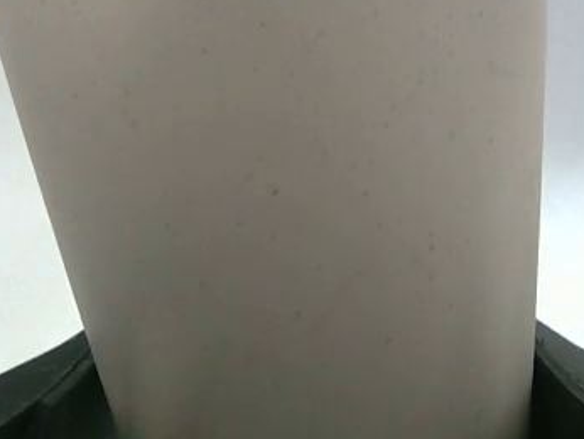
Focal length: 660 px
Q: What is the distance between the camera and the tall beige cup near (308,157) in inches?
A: 2.9 inches
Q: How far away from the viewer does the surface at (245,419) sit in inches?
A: 3.4 inches
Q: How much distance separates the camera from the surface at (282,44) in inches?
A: 2.7 inches
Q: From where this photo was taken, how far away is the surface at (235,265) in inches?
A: 3.1 inches
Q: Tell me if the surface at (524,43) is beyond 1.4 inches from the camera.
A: Yes
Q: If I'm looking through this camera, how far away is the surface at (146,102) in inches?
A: 2.9 inches
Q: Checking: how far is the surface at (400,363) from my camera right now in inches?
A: 3.3 inches
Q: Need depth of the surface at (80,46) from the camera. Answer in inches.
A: 2.9 inches
